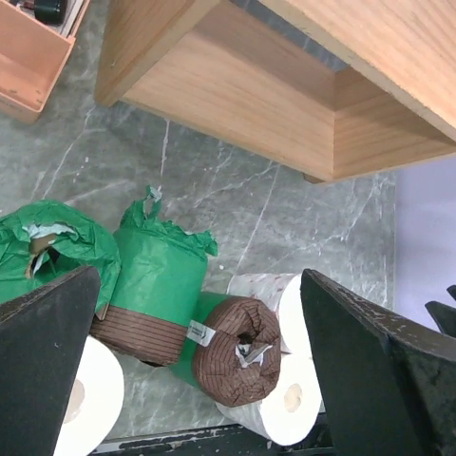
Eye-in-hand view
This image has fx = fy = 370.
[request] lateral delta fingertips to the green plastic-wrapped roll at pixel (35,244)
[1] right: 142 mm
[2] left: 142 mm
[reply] 2
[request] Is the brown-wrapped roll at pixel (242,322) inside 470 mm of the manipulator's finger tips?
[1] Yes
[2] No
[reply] 1
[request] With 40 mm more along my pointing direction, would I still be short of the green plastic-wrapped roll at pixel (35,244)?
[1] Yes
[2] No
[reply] 1
